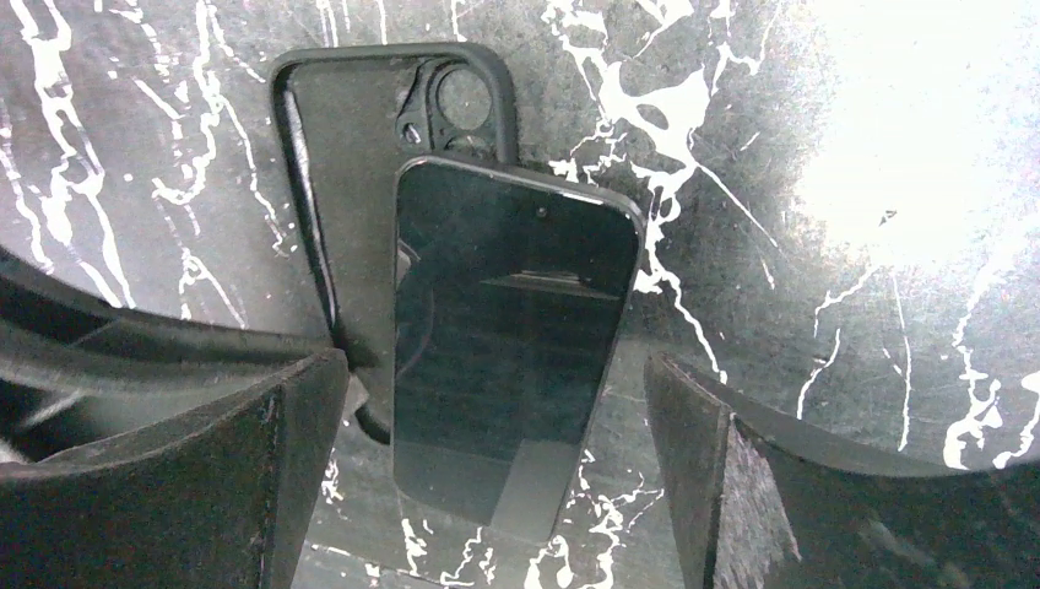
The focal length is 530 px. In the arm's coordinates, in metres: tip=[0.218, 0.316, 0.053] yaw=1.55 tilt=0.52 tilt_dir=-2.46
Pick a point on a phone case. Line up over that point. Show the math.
Phone case: at (356, 95)
Where the gripper would land: (514, 332)
Gap right in the image ~ -0.056 m
Gap up in the image ~ 0.066 m
Image right, in the arm's axes = (cos(yaw), sin(yaw)) = (cos(1.55), sin(1.55)) = (0.021, 1.000)
Image up, in the arm's axes = (-sin(yaw), cos(yaw)) = (-1.000, 0.021)
Move = gap right * image right + gap up * image up = -0.056 * (0.021, 1.000) + 0.066 * (-1.000, 0.021) = (-0.067, -0.055) m
Target = tip + move = (0.218, 0.316) + (-0.067, -0.055) = (0.151, 0.261) m
Length of the move = sqrt((-0.067)**2 + (-0.055)**2) = 0.087 m
Lined up to begin with (within 0.02 m)? 0.087 >= 0.02, so no
